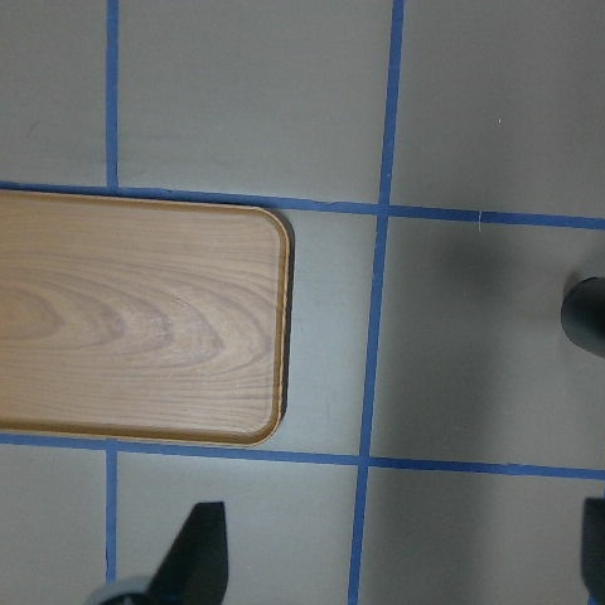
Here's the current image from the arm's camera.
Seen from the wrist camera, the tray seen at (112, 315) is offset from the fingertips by 23.5 centimeters left.
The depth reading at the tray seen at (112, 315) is 53.4 centimeters.
